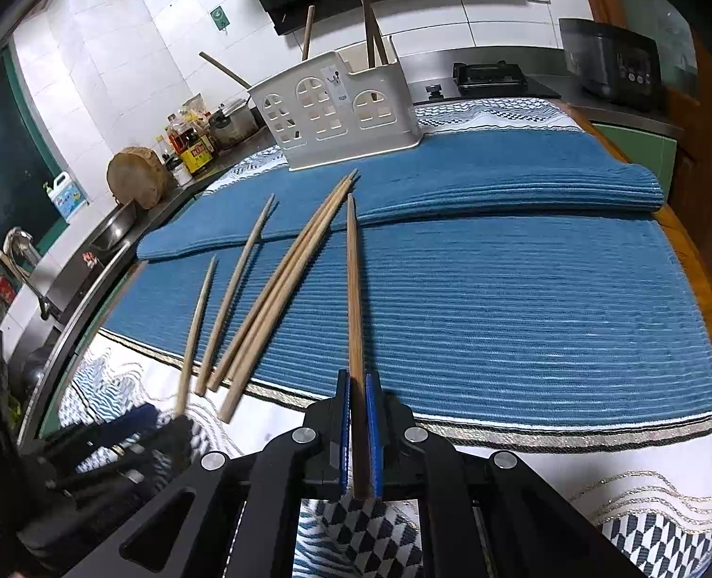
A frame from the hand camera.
**For this image, is the camera closer to the surface at (237, 159) or not, when compared with the surface at (335, 331)?**
Nope

**What's the camera depth reading for the surface at (442, 180)? [inches]**
Approx. 9.0 inches

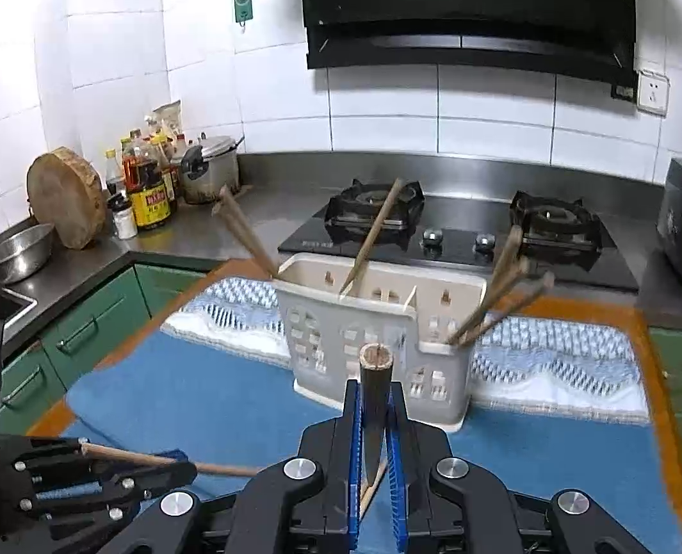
**For this image, is the camera closer to the surface at (205, 178) or not, when compared with the surface at (594, 492)?**
Nope

**What's the camera depth reading for the surface at (84, 397)? [inches]**
Approx. 15.9 inches

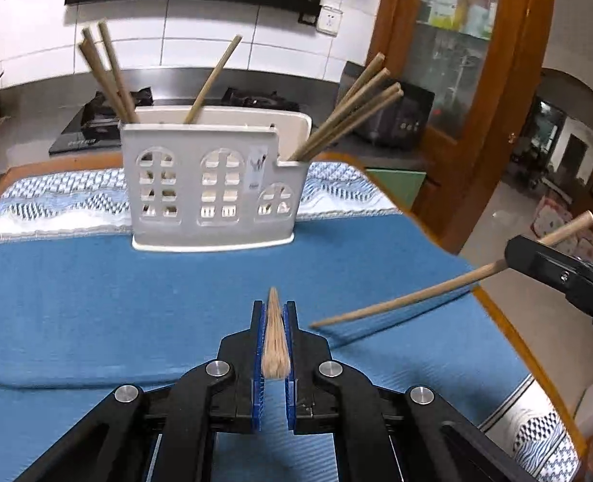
**For this image, is the camera closer to the surface at (317, 405) or not, when compared with the surface at (332, 209)?**
Yep

**What's the camera depth reading for the surface at (392, 155)? [inches]**
Approx. 33.2 inches

